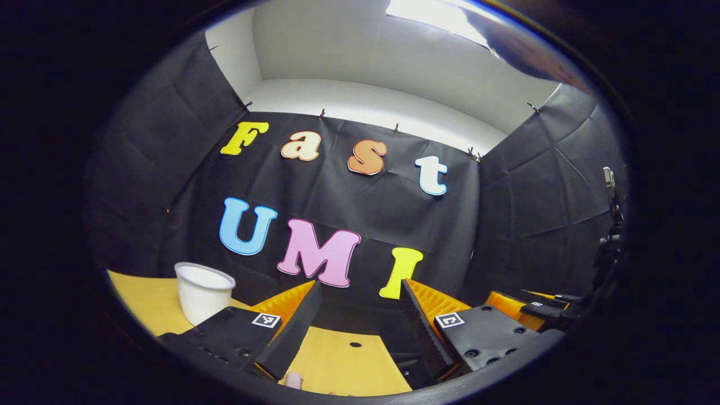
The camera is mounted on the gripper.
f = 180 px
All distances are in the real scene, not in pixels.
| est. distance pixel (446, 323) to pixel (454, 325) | 4 millimetres |
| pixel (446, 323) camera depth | 56 millimetres |
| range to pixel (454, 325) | 53 millimetres |
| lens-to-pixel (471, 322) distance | 51 millimetres |
